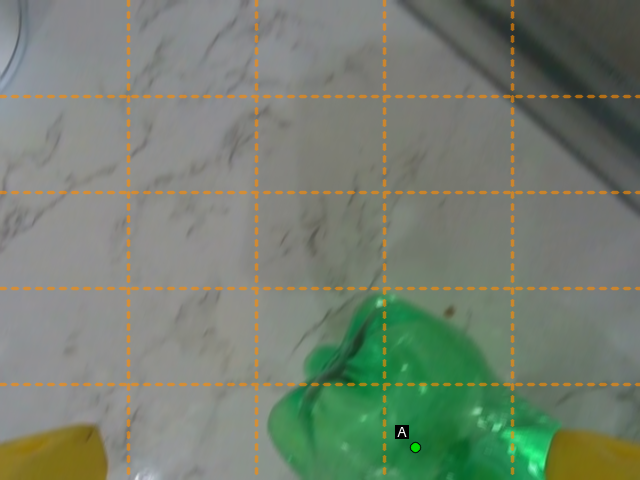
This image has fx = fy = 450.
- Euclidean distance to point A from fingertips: 2.7 cm
